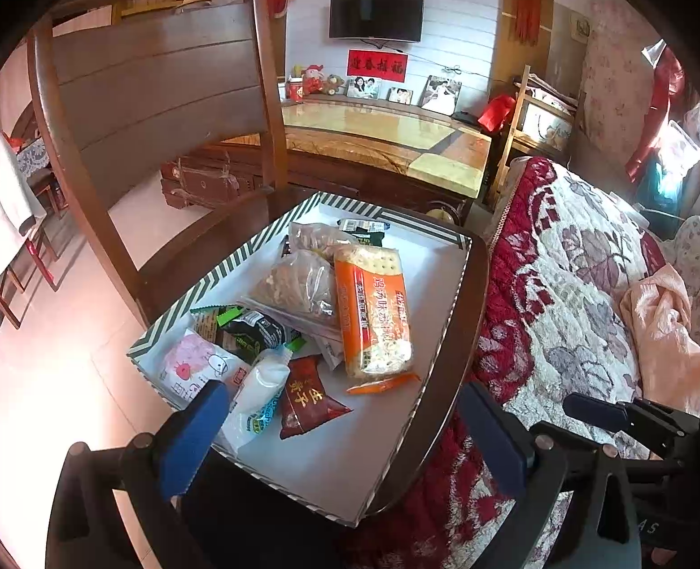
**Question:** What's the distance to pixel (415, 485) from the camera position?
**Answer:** 170 millimetres

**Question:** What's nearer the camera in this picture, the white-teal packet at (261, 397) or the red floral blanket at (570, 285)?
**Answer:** The white-teal packet

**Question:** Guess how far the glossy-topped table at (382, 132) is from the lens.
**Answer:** 773 millimetres

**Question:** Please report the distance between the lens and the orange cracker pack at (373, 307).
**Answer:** 206 millimetres

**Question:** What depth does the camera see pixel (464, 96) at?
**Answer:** 1462 millimetres

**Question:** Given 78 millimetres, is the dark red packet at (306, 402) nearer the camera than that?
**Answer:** No

